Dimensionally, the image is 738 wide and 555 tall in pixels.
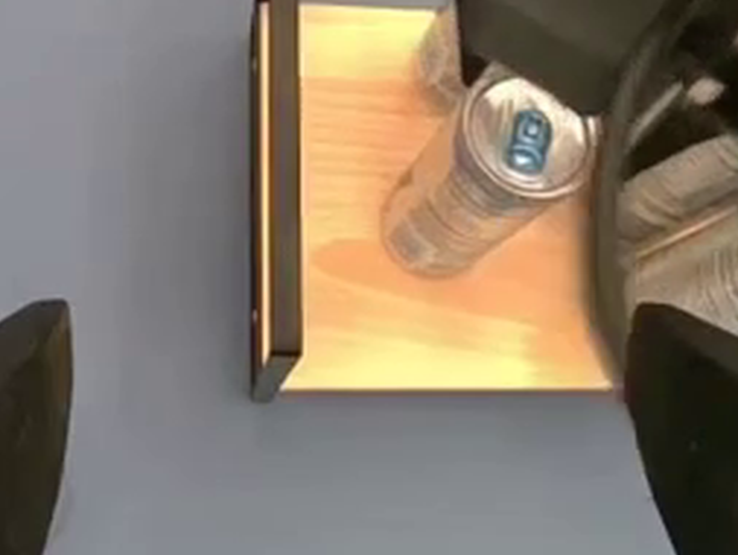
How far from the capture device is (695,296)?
1.296 feet

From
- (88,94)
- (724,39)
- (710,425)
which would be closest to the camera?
(710,425)

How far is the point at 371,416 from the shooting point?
490 millimetres

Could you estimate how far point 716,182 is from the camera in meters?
0.39

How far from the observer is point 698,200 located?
41.2 cm

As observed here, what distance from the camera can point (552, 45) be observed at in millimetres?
224

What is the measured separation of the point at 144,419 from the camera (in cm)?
46.3

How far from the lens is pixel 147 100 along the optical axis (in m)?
0.49

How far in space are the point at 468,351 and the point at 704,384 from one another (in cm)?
36.6

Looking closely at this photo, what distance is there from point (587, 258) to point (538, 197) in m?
0.15

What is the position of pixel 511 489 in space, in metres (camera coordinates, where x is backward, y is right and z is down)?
(-0.499, 0.070, 0.106)

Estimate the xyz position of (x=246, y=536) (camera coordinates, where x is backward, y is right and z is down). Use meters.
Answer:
(-0.464, -0.061, 0.124)

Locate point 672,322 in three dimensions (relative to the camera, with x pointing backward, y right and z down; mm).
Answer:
(-104, 31, 4)

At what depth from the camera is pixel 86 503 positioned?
450mm

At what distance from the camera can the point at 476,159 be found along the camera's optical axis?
33.6 centimetres

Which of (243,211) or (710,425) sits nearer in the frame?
(710,425)

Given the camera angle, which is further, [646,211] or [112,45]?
[112,45]

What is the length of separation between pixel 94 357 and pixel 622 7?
0.33 metres

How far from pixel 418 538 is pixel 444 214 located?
0.18m

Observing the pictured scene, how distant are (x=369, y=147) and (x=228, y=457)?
0.550 feet

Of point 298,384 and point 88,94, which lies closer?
point 298,384

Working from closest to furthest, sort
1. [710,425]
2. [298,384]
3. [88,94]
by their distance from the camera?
[710,425], [298,384], [88,94]

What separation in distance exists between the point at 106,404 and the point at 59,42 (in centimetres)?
19.6
